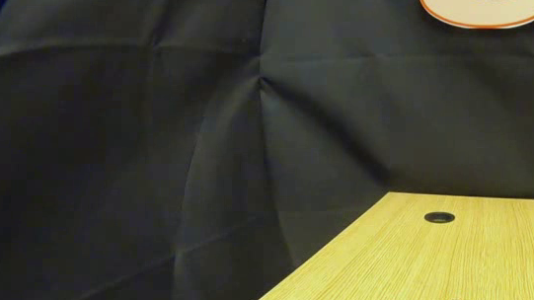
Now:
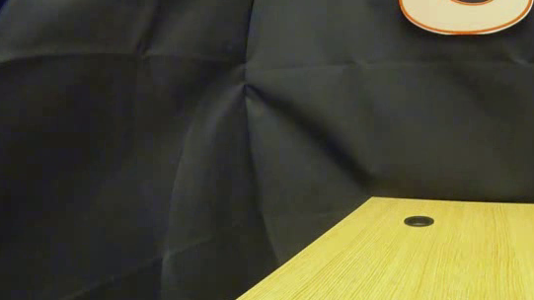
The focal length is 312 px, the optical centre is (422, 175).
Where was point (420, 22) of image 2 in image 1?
[441, 15]
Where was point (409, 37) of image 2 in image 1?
[429, 30]
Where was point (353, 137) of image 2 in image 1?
[372, 132]
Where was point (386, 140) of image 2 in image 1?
[405, 135]
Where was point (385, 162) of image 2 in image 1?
[404, 157]
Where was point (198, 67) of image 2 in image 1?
[212, 59]
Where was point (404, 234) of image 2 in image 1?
[426, 231]
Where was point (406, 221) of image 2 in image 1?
[426, 217]
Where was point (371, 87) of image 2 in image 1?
[390, 81]
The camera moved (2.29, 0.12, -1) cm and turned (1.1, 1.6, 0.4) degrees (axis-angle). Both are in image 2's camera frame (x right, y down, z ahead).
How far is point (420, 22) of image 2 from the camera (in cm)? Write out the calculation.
Match in image 1: (441, 15)
Lens distortion: too large to triangulate
Depth by eye: about 55.9 cm
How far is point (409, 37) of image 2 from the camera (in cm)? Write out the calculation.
Match in image 1: (429, 30)
Lens distortion: too large to triangulate
Depth by eye: about 56.8 cm
